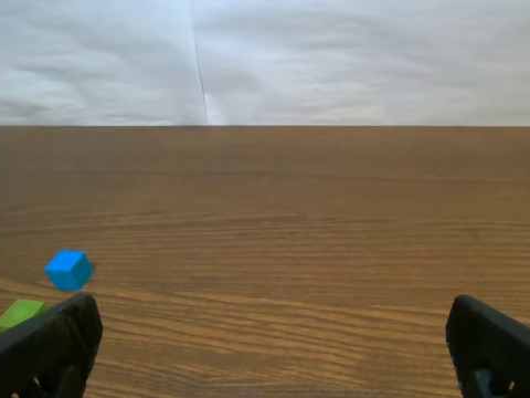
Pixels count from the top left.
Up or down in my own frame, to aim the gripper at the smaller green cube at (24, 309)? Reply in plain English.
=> For pointing at the smaller green cube at (24, 309), the required vertical shift in the gripper frame is down.
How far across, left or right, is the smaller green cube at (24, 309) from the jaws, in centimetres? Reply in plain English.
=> Laterally, the smaller green cube at (24, 309) lies away from the gripper tips by 20.2 centimetres to the left.
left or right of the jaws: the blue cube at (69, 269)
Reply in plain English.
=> Aligning the TCP with the blue cube at (69, 269) requires a shift to the left.
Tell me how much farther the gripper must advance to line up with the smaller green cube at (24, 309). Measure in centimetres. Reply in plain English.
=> Counting only the direction the gripper points, the smaller green cube at (24, 309) is ahead of the jaw tips by 13.6 centimetres.
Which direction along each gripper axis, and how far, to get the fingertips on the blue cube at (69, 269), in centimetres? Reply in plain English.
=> The fingertips will meet the blue cube at (69, 269) after a gripper-frame move of 19.1 centimetres to the left, 13.7 centimetres down and 18.6 centimetres forward.
